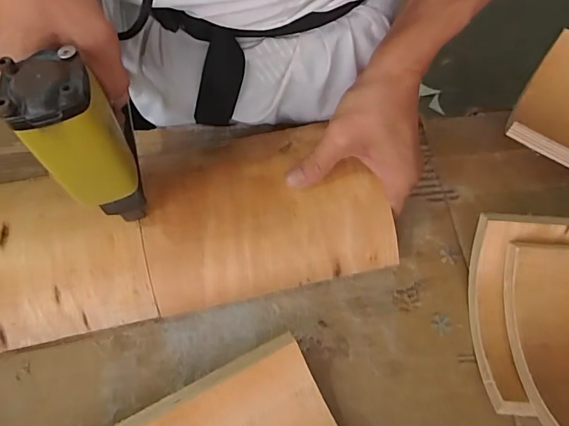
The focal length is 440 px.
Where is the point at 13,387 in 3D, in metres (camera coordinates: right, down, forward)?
(-0.205, 0.133, 0.322)

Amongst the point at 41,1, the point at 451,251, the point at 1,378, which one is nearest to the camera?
the point at 41,1

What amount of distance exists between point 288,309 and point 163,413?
0.121 metres

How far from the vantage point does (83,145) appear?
0.754ft

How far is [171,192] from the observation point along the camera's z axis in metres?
0.353

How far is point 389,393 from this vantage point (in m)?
0.337

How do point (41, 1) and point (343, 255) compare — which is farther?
point (343, 255)

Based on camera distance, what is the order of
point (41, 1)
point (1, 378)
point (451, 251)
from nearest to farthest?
point (41, 1) → point (1, 378) → point (451, 251)

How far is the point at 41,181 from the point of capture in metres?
0.373

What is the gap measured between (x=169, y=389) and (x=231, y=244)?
11.9 cm

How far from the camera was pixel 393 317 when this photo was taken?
0.357 m

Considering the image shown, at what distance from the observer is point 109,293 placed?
329 millimetres

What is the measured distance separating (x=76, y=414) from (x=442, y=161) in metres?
0.378

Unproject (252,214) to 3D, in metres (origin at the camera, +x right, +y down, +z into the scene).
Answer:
(-0.026, 0.001, 0.347)

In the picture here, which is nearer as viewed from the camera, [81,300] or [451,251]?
[81,300]

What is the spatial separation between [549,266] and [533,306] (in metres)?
0.033

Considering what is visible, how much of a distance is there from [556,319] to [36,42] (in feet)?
1.299

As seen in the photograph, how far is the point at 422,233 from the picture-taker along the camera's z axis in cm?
38.5

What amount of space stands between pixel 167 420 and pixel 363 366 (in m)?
0.150

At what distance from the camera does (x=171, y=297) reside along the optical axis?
0.335m

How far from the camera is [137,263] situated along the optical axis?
33.2cm

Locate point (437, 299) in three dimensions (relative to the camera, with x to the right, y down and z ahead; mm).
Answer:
(125, 71, 362)

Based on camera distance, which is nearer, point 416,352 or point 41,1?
point 41,1
